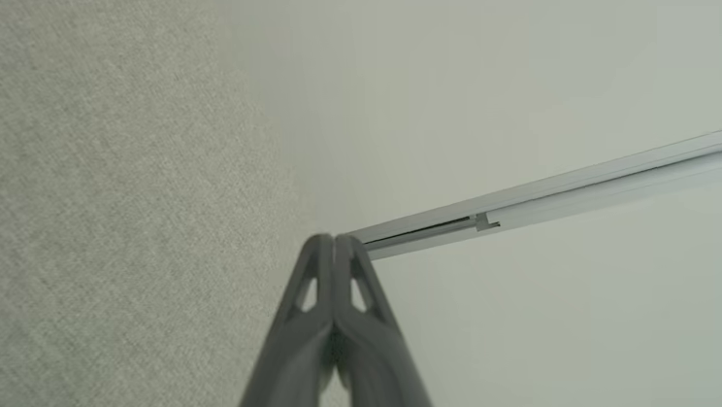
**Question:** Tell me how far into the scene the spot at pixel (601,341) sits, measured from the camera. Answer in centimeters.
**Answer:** The spot at pixel (601,341) sits about 79.0 centimeters away.

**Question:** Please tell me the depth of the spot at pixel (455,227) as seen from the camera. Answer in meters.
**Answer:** Somewhere near 0.757 meters.

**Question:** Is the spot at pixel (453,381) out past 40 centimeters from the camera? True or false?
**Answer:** True

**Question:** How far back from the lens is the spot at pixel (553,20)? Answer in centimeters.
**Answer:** Depth: 60.7 centimeters.

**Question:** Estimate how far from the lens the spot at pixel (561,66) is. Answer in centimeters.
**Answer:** About 62.8 centimeters from the camera.

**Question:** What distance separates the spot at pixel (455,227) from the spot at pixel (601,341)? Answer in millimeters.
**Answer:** Straight line: 316 millimeters.

